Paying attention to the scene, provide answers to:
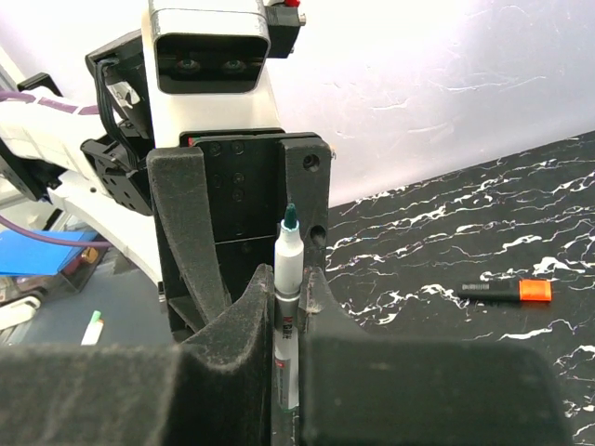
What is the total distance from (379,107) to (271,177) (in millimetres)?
543

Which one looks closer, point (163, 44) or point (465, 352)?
point (465, 352)

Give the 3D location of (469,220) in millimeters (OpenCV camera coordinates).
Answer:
(267, -4, 614)

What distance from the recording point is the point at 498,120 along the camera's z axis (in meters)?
0.696

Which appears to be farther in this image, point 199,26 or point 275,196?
point 275,196

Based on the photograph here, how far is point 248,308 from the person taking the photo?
100 millimetres

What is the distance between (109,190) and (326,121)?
17.71 inches

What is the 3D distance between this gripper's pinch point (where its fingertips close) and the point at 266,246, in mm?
51

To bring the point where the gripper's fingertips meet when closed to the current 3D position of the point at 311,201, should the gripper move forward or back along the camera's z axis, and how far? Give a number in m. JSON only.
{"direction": "forward", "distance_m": 0.032}

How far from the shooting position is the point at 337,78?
647 millimetres

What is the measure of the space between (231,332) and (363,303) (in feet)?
1.643

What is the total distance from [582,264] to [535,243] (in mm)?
63

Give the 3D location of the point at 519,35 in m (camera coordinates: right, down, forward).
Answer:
(0.346, -0.292, 0.613)

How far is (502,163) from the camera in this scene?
27.18 inches

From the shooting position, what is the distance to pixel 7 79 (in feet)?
2.037

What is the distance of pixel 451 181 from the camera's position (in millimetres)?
700

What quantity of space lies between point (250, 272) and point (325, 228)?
0.044m

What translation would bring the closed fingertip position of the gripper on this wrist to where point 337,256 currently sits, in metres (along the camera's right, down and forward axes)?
(0.068, 0.036, 0.505)

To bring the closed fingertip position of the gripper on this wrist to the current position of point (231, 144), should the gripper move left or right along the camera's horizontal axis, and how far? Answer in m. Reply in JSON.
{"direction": "left", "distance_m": 0.026}

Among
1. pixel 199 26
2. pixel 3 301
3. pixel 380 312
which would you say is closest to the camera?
pixel 199 26

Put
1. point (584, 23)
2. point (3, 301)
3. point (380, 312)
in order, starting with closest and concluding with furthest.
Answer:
point (380, 312) < point (584, 23) < point (3, 301)

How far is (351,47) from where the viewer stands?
618 millimetres

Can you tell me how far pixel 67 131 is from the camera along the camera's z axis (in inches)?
13.77

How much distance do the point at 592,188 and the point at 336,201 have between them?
413 mm

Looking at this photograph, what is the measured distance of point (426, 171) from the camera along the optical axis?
737 mm

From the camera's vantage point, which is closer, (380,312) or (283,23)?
(283,23)

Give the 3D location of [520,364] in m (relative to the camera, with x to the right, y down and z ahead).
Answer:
(0.018, 0.012, 0.032)
